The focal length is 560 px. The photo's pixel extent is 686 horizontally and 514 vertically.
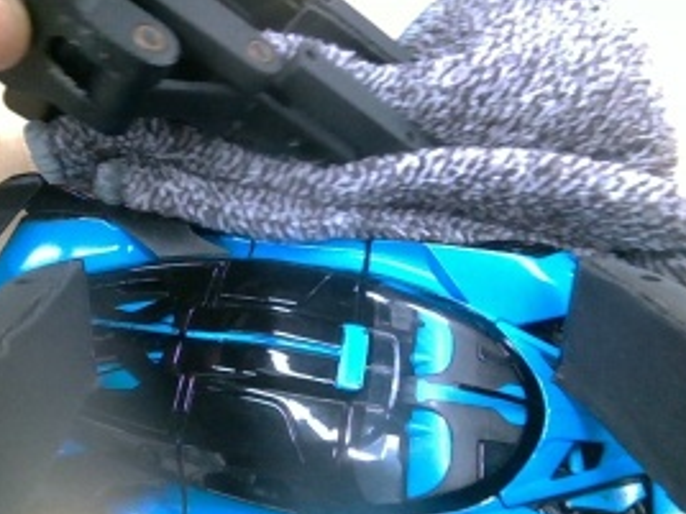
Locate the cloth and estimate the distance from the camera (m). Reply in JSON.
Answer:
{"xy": [531, 141], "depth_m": 0.120}

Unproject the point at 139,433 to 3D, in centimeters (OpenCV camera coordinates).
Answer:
(-3.3, 2.9, 8.8)

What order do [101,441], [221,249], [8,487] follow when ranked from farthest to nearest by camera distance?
[221,249]
[101,441]
[8,487]

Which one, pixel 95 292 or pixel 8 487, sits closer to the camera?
pixel 8 487

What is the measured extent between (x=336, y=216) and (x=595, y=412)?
0.183ft

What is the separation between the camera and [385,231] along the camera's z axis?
0.113 meters

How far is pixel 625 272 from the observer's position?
0.084 meters

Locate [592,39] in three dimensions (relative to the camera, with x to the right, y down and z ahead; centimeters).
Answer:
(5.1, -4.5, 12.1)

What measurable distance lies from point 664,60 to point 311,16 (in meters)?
0.119

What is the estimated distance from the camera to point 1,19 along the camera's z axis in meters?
0.075

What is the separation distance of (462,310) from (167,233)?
0.194 feet

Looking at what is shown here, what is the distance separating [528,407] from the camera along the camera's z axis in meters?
0.095

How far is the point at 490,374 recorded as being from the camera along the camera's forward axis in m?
0.100

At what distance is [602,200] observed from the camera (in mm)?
108

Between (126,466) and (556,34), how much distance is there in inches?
4.65

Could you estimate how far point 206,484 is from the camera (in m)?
0.087

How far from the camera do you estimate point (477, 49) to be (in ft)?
0.392

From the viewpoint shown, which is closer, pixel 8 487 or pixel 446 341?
pixel 8 487
